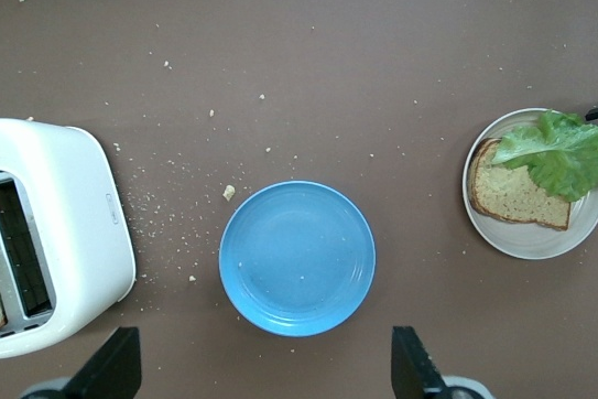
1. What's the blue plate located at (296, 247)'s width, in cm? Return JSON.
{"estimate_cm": 19.7}
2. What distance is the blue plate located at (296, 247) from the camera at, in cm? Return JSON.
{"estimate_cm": 55.7}
